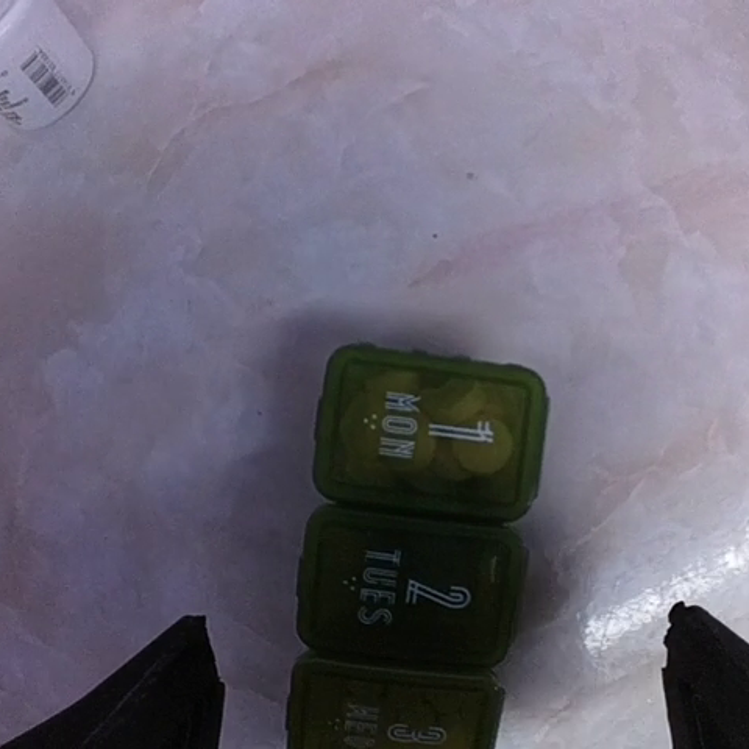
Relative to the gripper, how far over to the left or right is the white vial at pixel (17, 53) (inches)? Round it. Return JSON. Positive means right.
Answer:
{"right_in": -4}
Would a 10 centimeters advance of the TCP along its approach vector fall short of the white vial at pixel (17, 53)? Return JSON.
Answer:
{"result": false}
